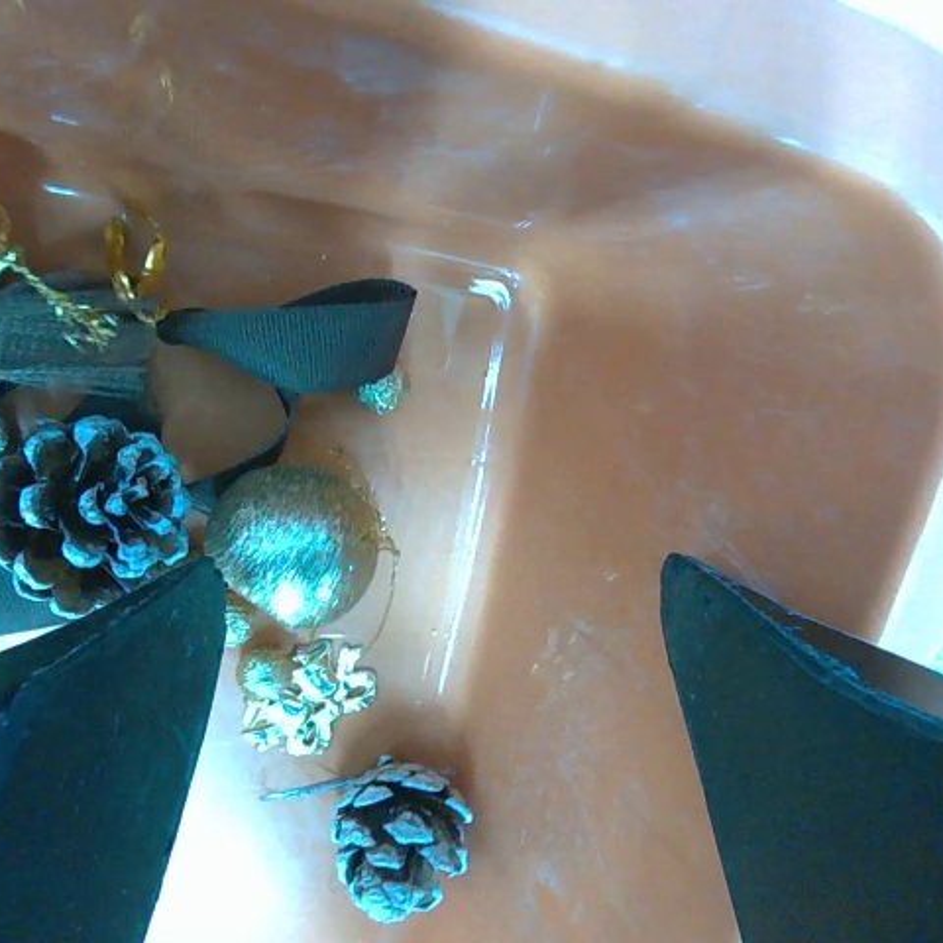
**Question:** If this photo were flipped top-to-bottom, would the gold ball appear to the right or left of the frosted pinecone at (83, 507)?
**Answer:** right

**Question:** If the frosted pinecone at (83, 507) were pushed sideways until it fit snugly against the gold ball, which way would it travel in the photo, left or right?
**Answer:** right

